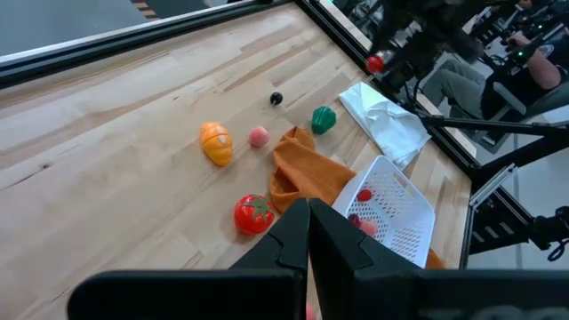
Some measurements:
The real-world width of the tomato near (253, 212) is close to 2.1 inches.
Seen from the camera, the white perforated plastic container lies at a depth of 21.3 inches.
